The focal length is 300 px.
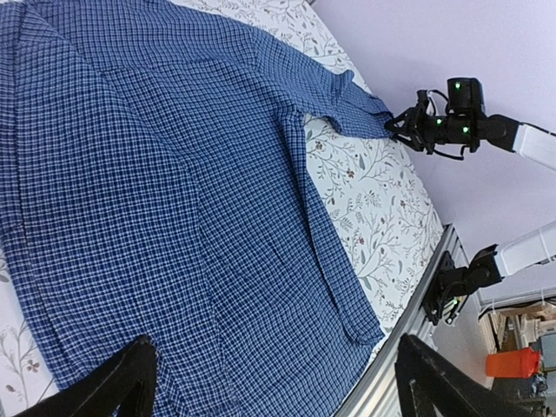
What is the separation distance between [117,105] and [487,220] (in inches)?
31.57

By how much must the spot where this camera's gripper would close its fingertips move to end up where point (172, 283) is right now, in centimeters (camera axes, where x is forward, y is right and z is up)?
(15.9, -9.4, -2.0)

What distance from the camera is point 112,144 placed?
0.816ft

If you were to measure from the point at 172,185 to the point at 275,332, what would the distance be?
19.3cm

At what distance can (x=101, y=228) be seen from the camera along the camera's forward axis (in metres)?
0.231

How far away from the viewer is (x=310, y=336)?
1.079ft

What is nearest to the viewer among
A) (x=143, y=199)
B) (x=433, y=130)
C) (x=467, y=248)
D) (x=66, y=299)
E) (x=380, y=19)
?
(x=66, y=299)

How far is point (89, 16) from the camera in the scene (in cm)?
27.2

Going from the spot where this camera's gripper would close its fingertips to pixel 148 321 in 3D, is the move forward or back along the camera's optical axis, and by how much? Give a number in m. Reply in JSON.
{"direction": "forward", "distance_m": 0.136}

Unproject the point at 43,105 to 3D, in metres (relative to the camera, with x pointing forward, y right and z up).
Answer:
(0.219, -0.228, 0.097)

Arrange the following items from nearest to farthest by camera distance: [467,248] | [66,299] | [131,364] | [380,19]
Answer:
[131,364] < [66,299] < [380,19] < [467,248]

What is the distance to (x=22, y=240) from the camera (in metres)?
0.182

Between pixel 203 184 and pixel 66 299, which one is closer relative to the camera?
pixel 66 299

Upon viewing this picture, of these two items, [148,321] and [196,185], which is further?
[196,185]

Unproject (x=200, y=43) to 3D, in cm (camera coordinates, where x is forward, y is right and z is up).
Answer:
(37.8, -10.9, 23.3)

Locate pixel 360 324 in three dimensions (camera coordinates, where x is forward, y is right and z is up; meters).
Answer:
(0.375, 0.118, -0.165)

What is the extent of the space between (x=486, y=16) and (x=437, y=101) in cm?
24.0

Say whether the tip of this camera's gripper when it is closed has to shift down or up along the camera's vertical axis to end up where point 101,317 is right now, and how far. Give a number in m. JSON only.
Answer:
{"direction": "down", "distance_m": 0.043}

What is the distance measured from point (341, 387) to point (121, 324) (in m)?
0.285

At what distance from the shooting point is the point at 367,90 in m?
0.647

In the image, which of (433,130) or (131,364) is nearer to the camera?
(131,364)

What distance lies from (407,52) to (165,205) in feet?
2.117

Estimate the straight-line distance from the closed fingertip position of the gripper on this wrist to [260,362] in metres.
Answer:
0.225

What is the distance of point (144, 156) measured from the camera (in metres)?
0.268

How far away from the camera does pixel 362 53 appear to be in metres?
0.672

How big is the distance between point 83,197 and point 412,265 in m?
0.537

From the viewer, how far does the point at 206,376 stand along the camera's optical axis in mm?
236
